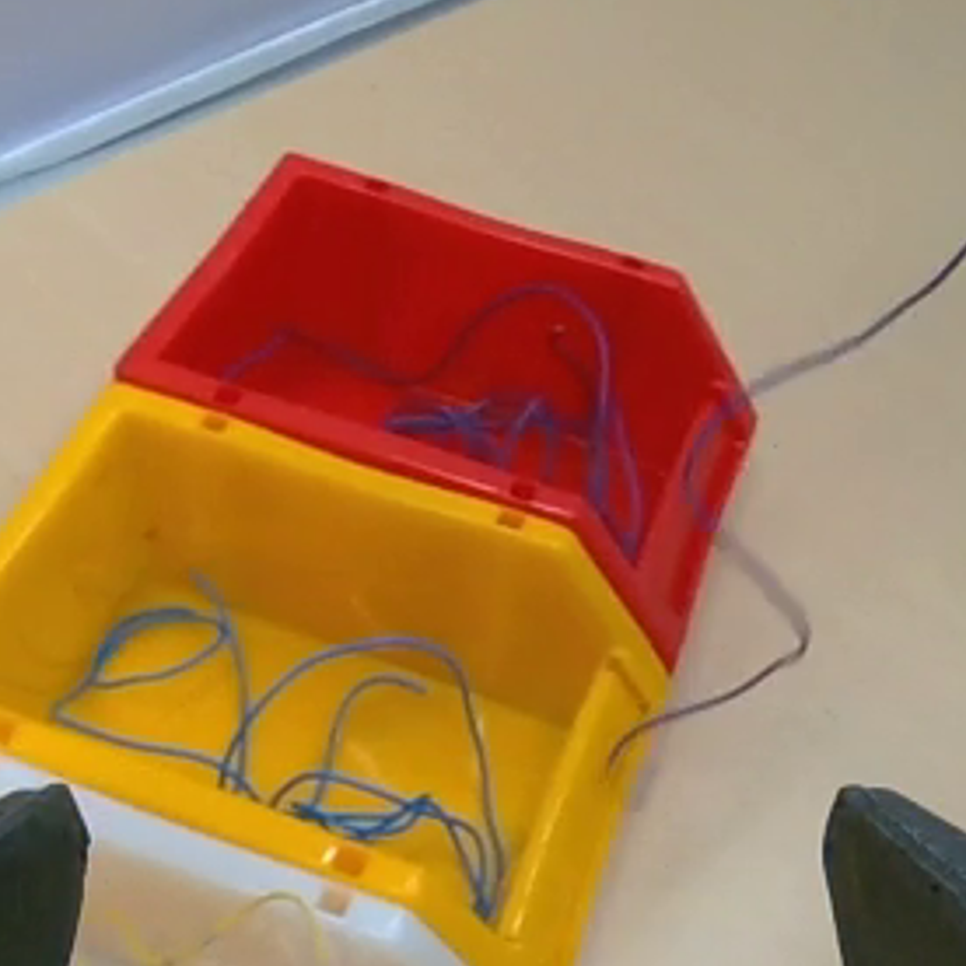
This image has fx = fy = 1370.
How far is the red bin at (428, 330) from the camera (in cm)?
44.1
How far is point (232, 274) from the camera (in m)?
0.425
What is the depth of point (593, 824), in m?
0.377
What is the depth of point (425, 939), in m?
0.311
